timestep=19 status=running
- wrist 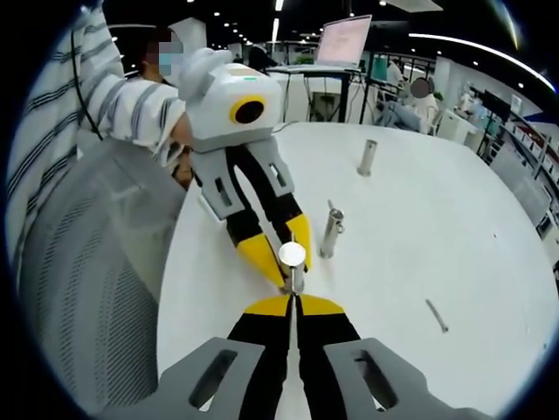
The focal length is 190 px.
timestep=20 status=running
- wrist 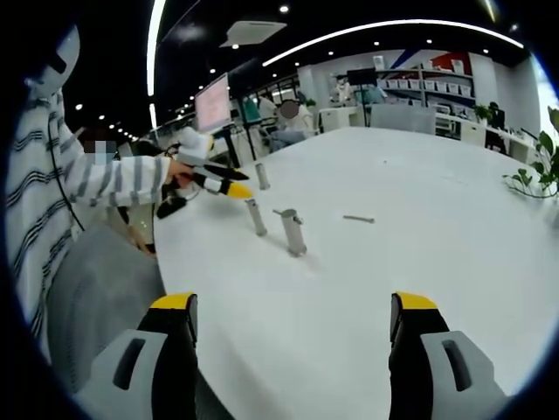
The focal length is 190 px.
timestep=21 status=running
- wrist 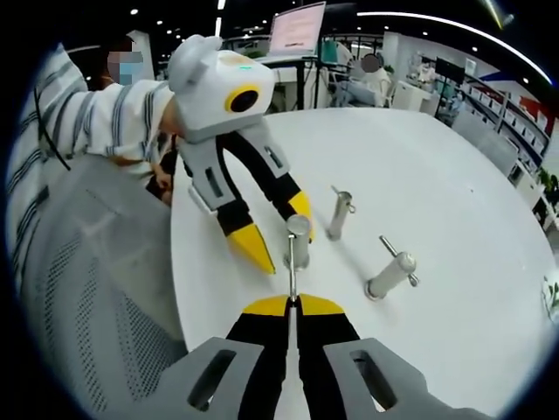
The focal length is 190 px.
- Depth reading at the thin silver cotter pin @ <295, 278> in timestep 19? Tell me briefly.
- Its depth is about 5.4 inches.
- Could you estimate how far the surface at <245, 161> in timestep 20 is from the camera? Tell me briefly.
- I'd say 84.6 inches.
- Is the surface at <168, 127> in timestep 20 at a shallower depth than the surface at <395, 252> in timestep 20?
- no
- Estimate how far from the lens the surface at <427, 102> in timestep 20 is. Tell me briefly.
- Somewhere near 117.0 inches.
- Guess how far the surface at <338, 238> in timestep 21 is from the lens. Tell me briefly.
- Estimated at 8.1 inches.
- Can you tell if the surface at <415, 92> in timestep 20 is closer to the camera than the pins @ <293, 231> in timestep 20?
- no
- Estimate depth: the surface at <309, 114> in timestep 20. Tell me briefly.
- Estimated at 86.9 inches.
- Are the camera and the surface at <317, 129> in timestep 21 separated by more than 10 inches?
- yes
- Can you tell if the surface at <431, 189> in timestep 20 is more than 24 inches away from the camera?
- no
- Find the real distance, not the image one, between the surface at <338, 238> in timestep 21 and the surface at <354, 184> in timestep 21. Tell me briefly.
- Roughly 4.4 inches.
